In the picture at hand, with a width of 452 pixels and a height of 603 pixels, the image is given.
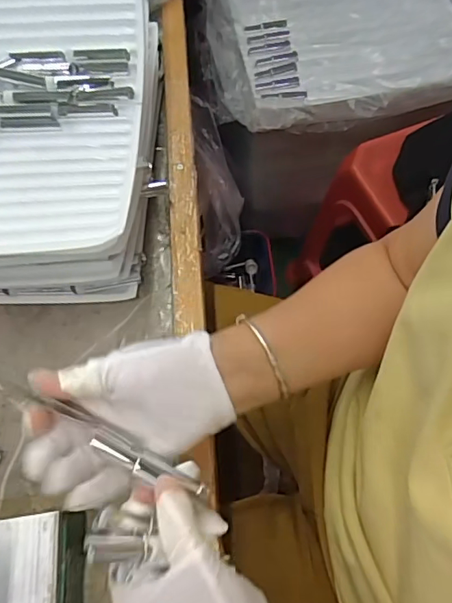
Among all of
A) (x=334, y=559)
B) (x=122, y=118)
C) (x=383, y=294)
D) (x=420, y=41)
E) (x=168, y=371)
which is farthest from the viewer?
(x=420, y=41)

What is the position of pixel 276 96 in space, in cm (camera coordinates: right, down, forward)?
(8.6, -35.2, 82.3)

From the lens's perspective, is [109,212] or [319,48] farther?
[319,48]

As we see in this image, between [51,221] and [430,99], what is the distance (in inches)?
27.79

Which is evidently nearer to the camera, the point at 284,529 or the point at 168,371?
the point at 168,371

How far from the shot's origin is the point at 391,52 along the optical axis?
2.784 feet

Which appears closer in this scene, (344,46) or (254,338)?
(254,338)

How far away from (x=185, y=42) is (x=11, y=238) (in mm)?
400

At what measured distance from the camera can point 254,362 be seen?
0.342 m

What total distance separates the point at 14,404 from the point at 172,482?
0.217 meters

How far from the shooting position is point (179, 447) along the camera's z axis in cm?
33.8

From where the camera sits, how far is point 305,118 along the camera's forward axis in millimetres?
820

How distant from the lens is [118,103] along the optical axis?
1.589 ft

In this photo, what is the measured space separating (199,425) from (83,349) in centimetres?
19.2

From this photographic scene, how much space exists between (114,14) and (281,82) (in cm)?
39.9

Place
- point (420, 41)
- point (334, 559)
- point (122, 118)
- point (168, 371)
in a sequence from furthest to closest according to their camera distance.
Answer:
point (420, 41), point (122, 118), point (334, 559), point (168, 371)

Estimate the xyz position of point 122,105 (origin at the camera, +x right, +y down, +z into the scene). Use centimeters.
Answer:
(-10.2, -19.4, 48.4)

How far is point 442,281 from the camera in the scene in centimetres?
28.1

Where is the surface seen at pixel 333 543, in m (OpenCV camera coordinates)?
(0.089, 0.198, 0.425)

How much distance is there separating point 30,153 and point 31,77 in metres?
0.082

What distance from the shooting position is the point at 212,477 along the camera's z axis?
0.405m

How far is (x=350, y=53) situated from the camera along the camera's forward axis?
85.9 cm

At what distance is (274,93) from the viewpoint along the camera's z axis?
82.4cm
